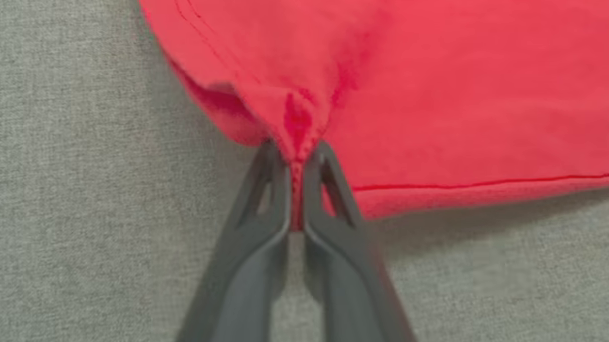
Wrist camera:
depth at pixel 48,304: 170 millimeters
depth reading for pixel 359,97: 214 millimeters
pixel 125,286 depth estimate: 176 millimeters
farther from viewpoint pixel 505,231 vs pixel 2,162: pixel 505,231
depth reading for pixel 18,327: 166 millimeters
depth to pixel 105,251: 178 millimeters
